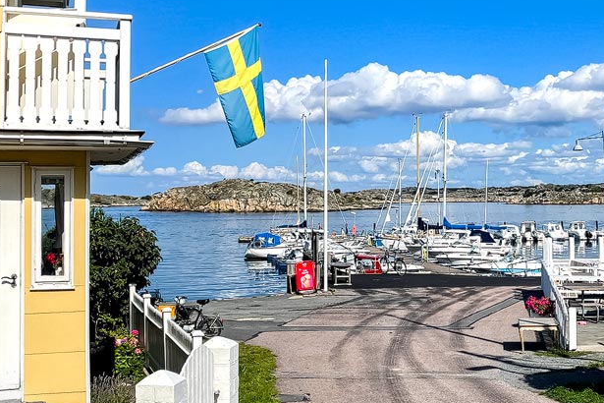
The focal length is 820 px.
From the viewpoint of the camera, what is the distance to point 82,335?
960 centimetres

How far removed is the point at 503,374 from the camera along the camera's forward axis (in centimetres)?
1534

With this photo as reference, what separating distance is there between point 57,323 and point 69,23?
13.1ft

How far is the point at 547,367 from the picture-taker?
1604 cm

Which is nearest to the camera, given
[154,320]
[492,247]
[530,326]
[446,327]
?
[154,320]

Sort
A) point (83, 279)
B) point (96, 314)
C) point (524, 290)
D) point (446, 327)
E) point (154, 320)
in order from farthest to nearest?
point (524, 290) → point (446, 327) → point (96, 314) → point (154, 320) → point (83, 279)

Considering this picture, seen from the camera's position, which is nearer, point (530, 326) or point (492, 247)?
point (530, 326)

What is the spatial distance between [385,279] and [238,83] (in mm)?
21911

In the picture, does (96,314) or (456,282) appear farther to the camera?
(456,282)

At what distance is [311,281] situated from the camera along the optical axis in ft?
98.6

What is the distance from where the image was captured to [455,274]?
132 ft

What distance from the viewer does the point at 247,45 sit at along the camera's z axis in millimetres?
13475

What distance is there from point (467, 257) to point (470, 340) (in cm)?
3678

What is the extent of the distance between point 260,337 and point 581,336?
7.87m

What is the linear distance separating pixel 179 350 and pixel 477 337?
37.6 ft

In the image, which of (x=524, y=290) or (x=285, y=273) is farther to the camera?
(x=285, y=273)

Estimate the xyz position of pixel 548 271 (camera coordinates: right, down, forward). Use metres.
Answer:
(7.09, 2.02, 23.42)

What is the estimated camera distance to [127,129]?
30.7 feet

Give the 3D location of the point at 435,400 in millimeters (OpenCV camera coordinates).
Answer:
(2096, 3116, 12923)

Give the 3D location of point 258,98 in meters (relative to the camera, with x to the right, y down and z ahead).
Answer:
(-0.72, -1.71, 13.76)

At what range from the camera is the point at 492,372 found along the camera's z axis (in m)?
15.7

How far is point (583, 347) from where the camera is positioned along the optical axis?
18.1 m

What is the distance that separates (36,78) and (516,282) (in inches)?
1129
